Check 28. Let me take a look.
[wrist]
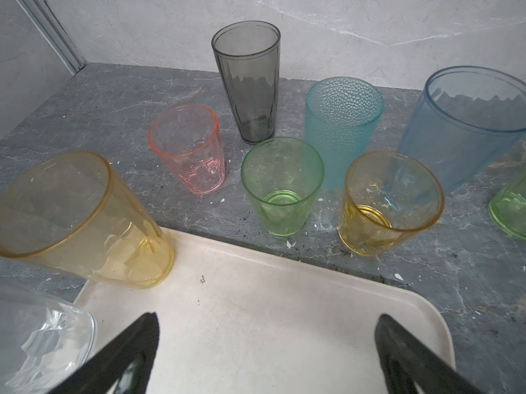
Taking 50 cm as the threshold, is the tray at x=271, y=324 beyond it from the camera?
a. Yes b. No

b.

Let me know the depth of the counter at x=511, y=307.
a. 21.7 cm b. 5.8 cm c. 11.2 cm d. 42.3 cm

a.

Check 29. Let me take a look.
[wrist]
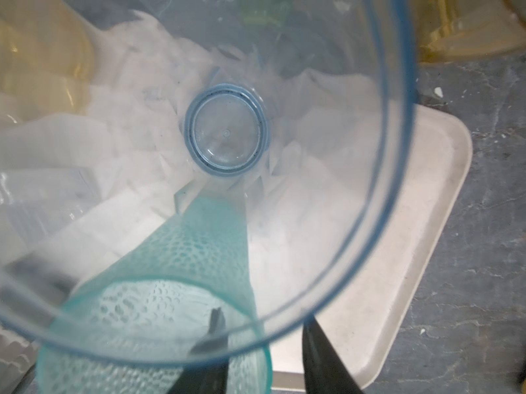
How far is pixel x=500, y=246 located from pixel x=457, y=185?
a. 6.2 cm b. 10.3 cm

b.

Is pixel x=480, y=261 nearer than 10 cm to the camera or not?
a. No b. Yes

a.

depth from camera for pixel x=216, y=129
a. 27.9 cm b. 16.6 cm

b.

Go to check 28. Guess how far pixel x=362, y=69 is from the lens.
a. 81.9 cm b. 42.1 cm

b.

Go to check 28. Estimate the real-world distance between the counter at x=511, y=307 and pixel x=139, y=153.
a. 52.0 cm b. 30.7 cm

a.

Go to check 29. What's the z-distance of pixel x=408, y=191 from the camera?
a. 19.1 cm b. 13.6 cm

a.

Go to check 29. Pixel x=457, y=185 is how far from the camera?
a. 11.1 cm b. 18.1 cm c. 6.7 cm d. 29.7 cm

b.

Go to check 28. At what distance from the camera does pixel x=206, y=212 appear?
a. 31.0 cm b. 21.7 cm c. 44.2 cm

a.

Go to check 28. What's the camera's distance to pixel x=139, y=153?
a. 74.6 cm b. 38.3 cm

b.

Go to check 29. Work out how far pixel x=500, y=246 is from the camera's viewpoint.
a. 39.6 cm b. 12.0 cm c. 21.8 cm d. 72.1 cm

c.

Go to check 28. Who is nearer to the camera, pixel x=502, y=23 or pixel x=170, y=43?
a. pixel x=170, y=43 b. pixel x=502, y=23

b.

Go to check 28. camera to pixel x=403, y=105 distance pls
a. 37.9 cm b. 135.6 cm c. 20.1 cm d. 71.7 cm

a.

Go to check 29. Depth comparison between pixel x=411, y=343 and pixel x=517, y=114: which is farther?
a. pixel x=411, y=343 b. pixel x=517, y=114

a.

